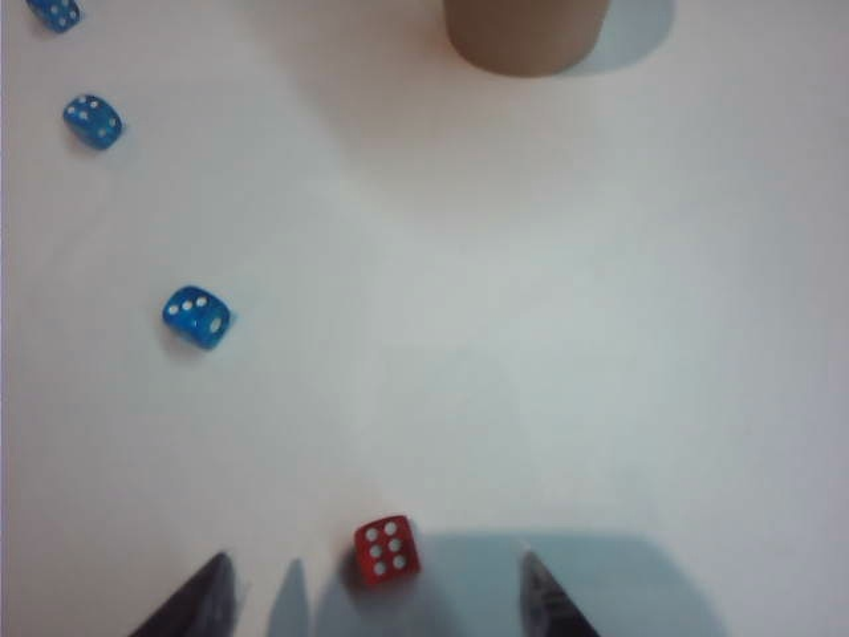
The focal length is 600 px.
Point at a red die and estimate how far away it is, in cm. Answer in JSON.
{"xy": [385, 544], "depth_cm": 12.3}
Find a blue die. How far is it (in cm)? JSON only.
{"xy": [195, 315], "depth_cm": 14.9}
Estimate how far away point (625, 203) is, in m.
0.173
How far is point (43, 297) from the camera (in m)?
0.164
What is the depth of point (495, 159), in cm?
18.2
